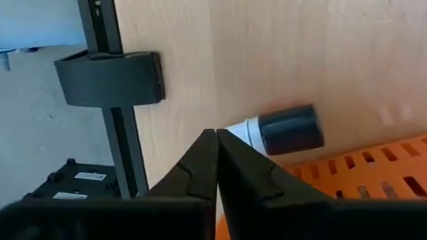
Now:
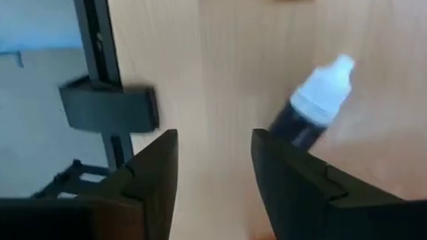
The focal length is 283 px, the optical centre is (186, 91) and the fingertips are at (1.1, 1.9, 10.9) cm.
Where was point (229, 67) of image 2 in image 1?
[239, 24]
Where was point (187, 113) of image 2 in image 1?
[195, 82]
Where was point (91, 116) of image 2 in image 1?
[90, 89]
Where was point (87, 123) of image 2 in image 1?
[86, 97]
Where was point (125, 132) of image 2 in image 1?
[128, 105]
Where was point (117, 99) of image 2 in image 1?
[119, 64]
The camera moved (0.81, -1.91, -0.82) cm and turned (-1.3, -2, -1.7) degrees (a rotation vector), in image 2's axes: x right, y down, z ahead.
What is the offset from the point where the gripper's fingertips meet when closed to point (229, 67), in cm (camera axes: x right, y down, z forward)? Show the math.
Match in image 1: (239, 24)
Lens distortion: small
Corrected for the turn = (239, 24) rotated by (1.3, 2, 1.7) degrees = (252, 18)
Shift in y = 18 - 67 = -49 px
Pixels from centre = 18 - 91 = -73 px
Depth = (focal length × move down - pixels from centre × move ahead) / shift = (283 × (-1.91) - (-73) × (-0.82)) / (-49) = (-540.53 - 59.86) / (-49) = -600.39 / (-49) = 12.3 cm
Right of the camera = (x - centre x) × depth / focal length = (229 - 186) × 12.3 / 283 = 1.9 cm
Down from the camera = (y - centre y) × depth / focal length = (67 - 91) × 12.3 / 283 = -1.0 cm
From the fingertips = (right, down, depth) - fingertips = (1.9, -1.0, 12.3) - (1.1, 1.9, 10.9) = (0.8, -2.9, 1.4) cm
Between the fingers? no
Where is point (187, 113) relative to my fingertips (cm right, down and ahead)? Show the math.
Match in image 1: (195, 82)
Lens distortion: small
Corrected for the turn = (195, 82) rotated by (1.3, 2, 1.7) degrees = (205, 76)
Shift in y = 76 - 113 = -37 px
Pixels from centre = 76 - 91 = -15 px
Depth = (focal length × move down - pixels from centre × move ahead) / shift = (283 × (-1.91) - (-15) × (-0.82)) / (-37) = (-540.53 - 12.3) / (-37) = -552.83 / (-37) = 14.9 cm
Right of the camera = (x - centre x) × depth / focal length = (187 - 186) × 14.9 / 283 = 0.1 cm
Down from the camera = (y - centre y) × depth / focal length = (113 - 91) × 14.9 / 283 = 1.2 cm
From the fingertips = (right, down, depth) - fingertips = (0.1, 1.2, 14.9) - (1.1, 1.9, 10.9) = (-1.0, -0.7, 4.0) cm
Between the fingers? no
